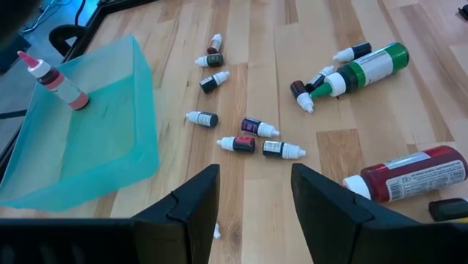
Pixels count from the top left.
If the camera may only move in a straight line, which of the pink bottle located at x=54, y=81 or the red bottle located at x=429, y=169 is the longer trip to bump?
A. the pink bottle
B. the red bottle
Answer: A
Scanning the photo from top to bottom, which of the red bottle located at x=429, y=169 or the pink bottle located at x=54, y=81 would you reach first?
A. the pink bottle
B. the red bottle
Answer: A
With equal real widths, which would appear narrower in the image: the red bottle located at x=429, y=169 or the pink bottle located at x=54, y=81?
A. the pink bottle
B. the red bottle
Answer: A
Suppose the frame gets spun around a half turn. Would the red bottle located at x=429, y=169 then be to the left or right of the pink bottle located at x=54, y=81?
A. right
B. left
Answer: B
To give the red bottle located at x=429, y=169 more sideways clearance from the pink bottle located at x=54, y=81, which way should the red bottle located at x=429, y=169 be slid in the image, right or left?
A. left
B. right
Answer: B
